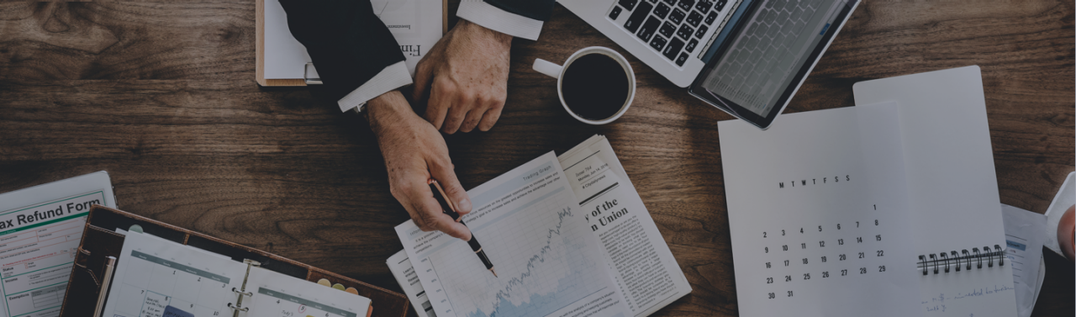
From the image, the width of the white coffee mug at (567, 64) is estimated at 7.9 cm.
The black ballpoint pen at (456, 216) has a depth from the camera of 63.8 cm.
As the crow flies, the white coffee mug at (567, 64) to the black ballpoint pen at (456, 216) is 20.1 cm.
